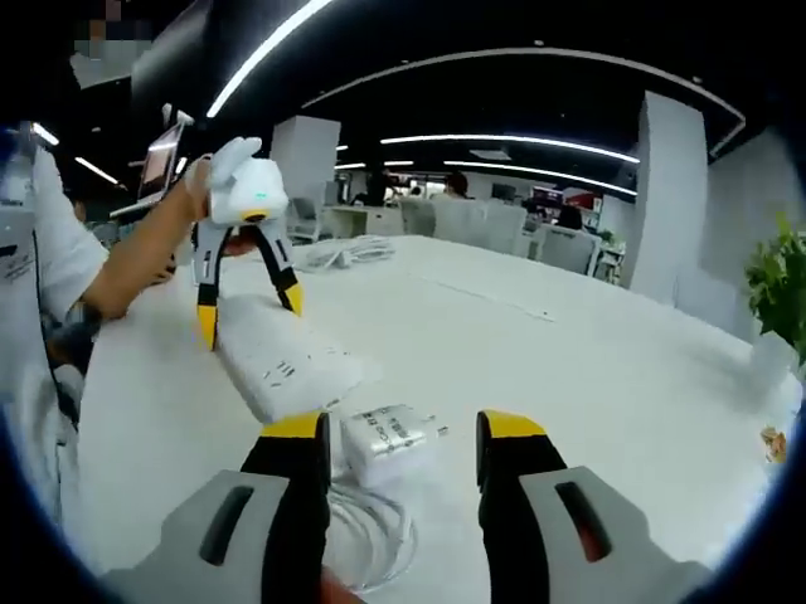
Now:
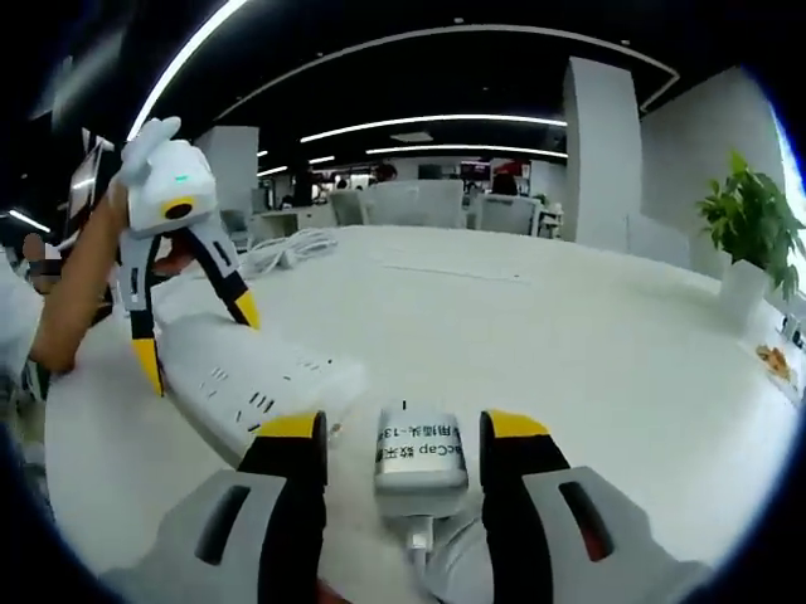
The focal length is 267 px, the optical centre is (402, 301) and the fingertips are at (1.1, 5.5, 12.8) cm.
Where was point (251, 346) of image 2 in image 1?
[290, 328]
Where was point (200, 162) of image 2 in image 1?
[277, 180]
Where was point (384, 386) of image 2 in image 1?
[392, 384]
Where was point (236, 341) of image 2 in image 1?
[279, 322]
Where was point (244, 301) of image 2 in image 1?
[293, 292]
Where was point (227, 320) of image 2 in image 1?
[276, 303]
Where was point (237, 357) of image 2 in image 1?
[278, 335]
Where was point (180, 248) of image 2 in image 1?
[247, 236]
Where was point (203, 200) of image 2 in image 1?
[275, 212]
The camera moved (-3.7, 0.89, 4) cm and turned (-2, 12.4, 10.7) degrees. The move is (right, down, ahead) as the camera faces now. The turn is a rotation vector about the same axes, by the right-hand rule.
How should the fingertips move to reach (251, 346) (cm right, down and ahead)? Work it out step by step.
Same point in image 1: (290, 328)
Lens distortion: too large to triangulate
Estimated depth: about 16.4 cm
Right of the camera: about -10.6 cm
Down from the camera: about 3.2 cm
From the fingertips = (right, down, depth) - fingertips = (-10.6, 3.2, 16.4) - (1.1, 5.5, 12.8) = (-11.7, -2.3, 3.6) cm
Between the fingers? no
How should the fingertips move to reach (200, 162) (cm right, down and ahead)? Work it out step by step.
Same point in image 1: (277, 180)
Lens distortion: too large to triangulate
Estimated depth: about 13.6 cm
Right of the camera: about -15.0 cm
Down from the camera: about -10.3 cm
From the fingertips = (right, down, depth) - fingertips = (-15.0, -10.3, 13.6) - (1.1, 5.5, 12.8) = (-16.1, -15.8, 0.8) cm
Between the fingers? no
